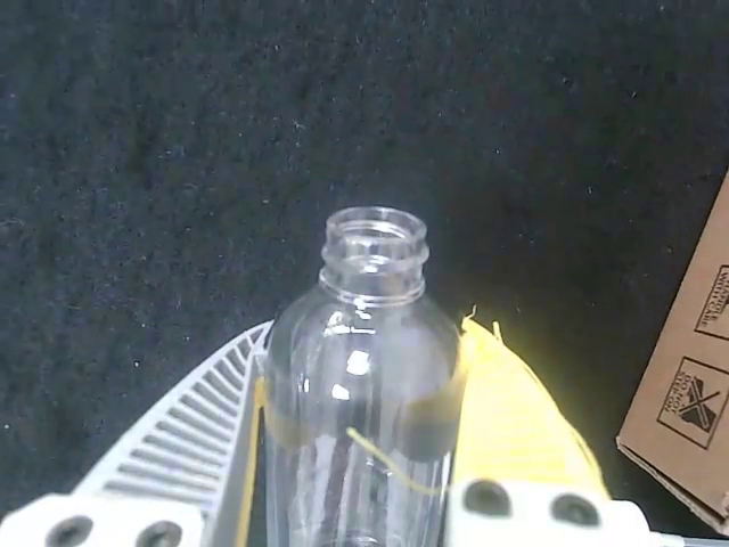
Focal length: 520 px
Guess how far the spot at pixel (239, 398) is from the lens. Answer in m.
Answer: About 0.104 m
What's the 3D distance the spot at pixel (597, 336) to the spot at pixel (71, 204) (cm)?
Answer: About 18.3 cm
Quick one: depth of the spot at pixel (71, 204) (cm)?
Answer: About 17.3 cm
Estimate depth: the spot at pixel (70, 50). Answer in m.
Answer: About 0.170 m
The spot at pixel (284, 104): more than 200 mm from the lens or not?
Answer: No
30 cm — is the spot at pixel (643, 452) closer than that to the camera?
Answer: Yes
